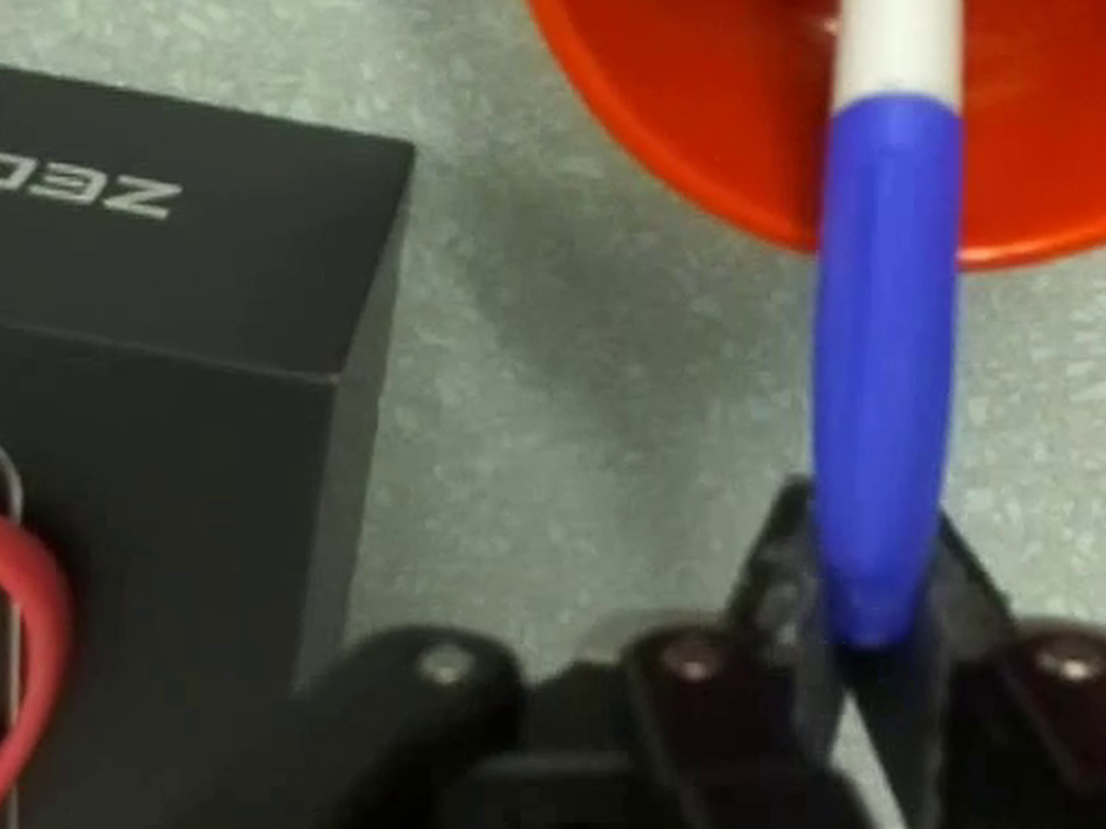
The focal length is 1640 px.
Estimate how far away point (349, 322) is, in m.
0.210
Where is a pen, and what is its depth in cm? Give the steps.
Position in the image: (883, 349)
Endpoints: (834, 106), (959, 112)
Span in the image = √((959 − 834)² + (112 − 106)²) = 125 px
Physical span ≈ 1.1 cm
Distance = focal length × physical span / span in the image = 1640 × 1.1 / 125 = 14.4 cm
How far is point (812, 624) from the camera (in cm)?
13.3
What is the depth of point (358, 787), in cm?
10.9
